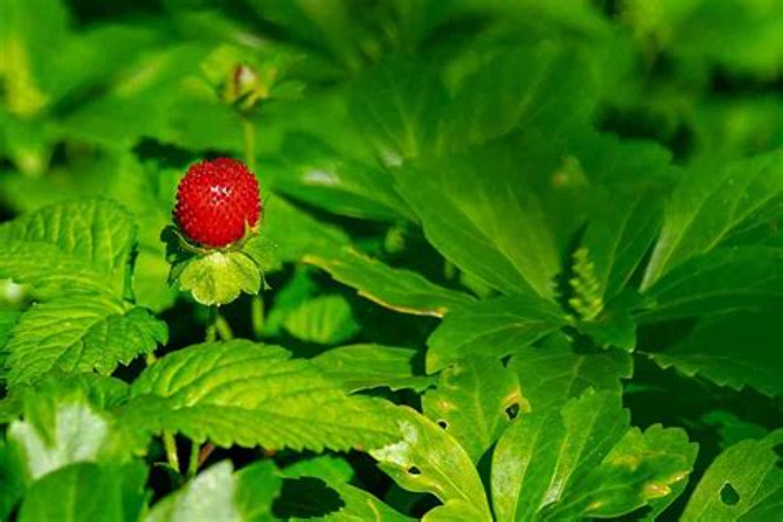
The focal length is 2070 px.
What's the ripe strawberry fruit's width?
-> 0.012 m
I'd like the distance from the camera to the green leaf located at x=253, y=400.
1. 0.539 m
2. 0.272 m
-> 2
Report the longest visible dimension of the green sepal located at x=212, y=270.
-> 0.014 m
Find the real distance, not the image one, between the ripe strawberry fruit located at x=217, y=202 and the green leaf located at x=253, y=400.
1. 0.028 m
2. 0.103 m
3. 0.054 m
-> 1
